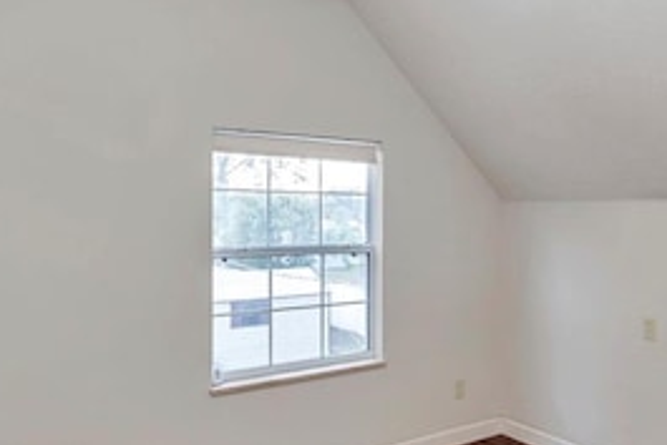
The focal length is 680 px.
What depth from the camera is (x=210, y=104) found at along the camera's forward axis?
3.24m

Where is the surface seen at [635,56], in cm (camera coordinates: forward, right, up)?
(236, 113, 63)

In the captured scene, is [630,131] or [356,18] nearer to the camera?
[630,131]

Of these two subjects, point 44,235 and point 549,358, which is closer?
point 44,235

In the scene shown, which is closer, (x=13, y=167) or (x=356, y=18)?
(x=13, y=167)

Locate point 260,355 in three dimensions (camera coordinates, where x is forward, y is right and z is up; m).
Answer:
(3.49, -0.30, -0.64)

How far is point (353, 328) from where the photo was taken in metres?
3.71

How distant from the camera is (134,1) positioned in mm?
3103

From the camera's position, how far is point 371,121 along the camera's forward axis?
358 cm

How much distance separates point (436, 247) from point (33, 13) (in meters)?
2.08

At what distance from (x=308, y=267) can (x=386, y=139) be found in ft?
2.53

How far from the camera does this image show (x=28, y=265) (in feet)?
9.77

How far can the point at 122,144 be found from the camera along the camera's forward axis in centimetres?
310

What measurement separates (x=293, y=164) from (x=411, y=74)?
2.55 feet

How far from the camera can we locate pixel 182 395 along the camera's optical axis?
10.6 feet

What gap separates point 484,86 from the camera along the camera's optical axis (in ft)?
10.6

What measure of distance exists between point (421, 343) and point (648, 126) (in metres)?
1.75

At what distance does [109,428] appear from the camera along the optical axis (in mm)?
3116

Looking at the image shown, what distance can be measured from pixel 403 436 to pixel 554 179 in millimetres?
1602

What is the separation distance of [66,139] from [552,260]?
92.0 inches

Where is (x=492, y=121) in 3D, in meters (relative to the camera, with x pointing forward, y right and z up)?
(3.41, 0.83, 0.52)
